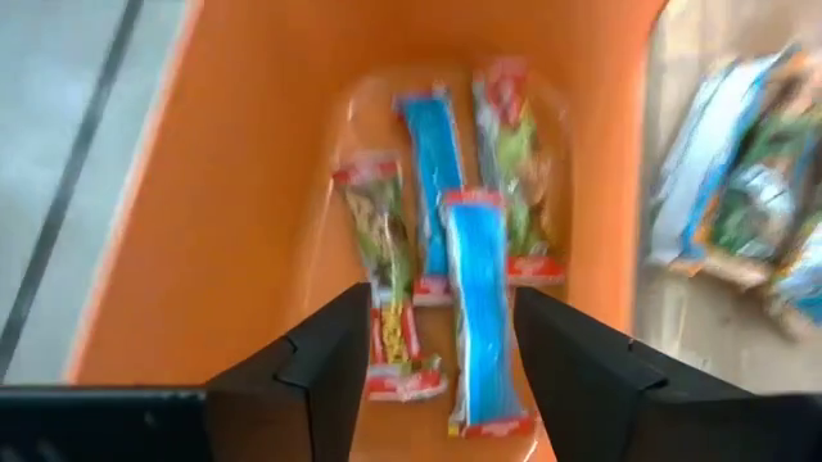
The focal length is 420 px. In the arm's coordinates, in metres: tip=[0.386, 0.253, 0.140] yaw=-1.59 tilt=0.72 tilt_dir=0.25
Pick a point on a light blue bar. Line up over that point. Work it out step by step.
Light blue bar: at (480, 308)
Spot straight below the gripper: (483, 340)
Offset right in the image ≈ 0.000 m
Offset up in the image ≈ 0.014 m
Image right, in the arm's axes = (cos(yaw), sin(yaw)) = (cos(-1.59), sin(-1.59)) = (-0.019, -1.000)
Image up, in the arm's axes = (-sin(yaw), cos(yaw)) = (1.000, -0.019)
Move = offset right * image right + offset up * image up = 0.000 * (-0.019, -1.000) + 0.014 * (1.000, -0.019) = (0.014, 0.000) m
Target = tip + move = (0.386, 0.253) + (0.014, 0.000) = (0.400, 0.253) m
Distance to move = sqrt(0.014^2 + 0.000^2) = 0.014 m
Already lined up (within 0.02 m)? 0.014 < 0.02, so yes
